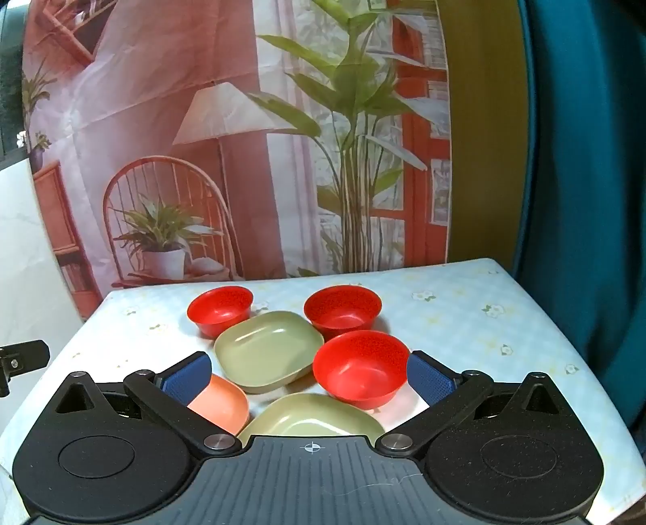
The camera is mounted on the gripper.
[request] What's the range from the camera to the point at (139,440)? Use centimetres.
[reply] 5.1 cm
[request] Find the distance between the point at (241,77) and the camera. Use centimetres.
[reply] 51.8 cm
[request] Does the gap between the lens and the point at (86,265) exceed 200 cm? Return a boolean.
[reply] False
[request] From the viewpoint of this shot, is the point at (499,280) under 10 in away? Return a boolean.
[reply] False
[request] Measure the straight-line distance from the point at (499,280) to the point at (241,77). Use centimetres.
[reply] 68.4 cm
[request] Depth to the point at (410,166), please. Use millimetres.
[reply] 583 mm
